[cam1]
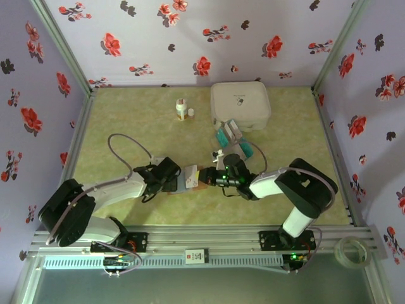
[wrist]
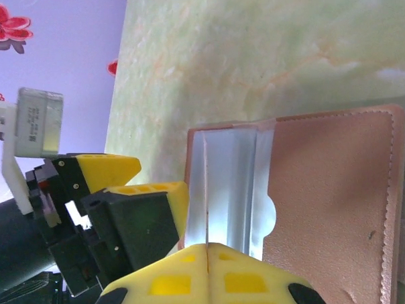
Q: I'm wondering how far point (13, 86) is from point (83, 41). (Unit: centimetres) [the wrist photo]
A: 17.2
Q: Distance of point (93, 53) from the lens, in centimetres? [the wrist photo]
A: 58.7
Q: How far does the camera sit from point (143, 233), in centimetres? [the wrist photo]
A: 15.8
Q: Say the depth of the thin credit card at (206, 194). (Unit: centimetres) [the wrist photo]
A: 19.0
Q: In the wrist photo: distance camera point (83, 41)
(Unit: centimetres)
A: 57.3
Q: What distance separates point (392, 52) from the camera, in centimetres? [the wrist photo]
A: 10.2
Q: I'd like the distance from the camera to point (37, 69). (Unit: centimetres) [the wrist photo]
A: 54.2
